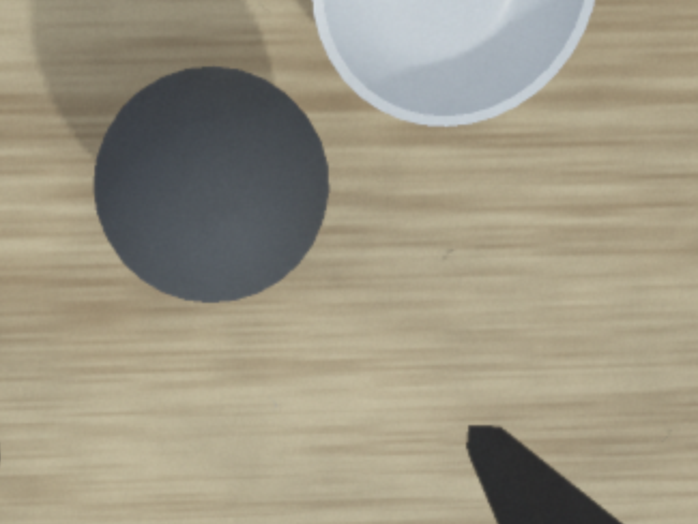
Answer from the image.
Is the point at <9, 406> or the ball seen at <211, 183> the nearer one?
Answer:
The ball seen at <211, 183>
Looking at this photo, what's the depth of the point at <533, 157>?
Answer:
28.7 cm
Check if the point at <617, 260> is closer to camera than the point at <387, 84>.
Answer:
No
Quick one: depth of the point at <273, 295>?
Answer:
28.7 cm
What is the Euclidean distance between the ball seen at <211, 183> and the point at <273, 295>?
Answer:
8.9 cm
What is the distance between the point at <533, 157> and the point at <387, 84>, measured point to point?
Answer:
6.0 cm
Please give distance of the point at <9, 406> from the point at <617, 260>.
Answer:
21.6 cm
